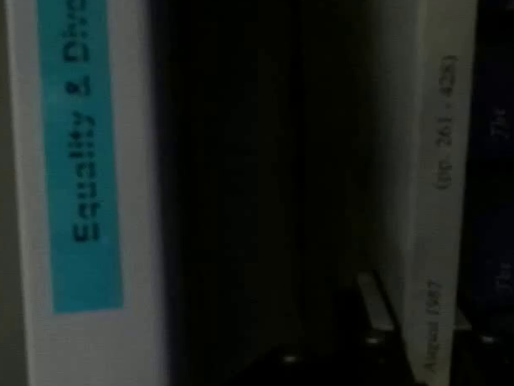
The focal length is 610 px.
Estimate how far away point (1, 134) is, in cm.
39.6
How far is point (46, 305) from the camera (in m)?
0.101
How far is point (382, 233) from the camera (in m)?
0.145
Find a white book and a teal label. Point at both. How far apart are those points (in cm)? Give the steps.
White book: pixel (87, 172), depth ≈ 10.2 cm
Teal label: pixel (91, 249), depth ≈ 10.3 cm
Gap in the image plane ≈ 1.3 cm
Depth gap = 10.3 − 10.2 = 0.1 cm
Distance = √(gap in the image plane² + depth gap²) = √(1.3² + 0.1²) = 1.3 cm
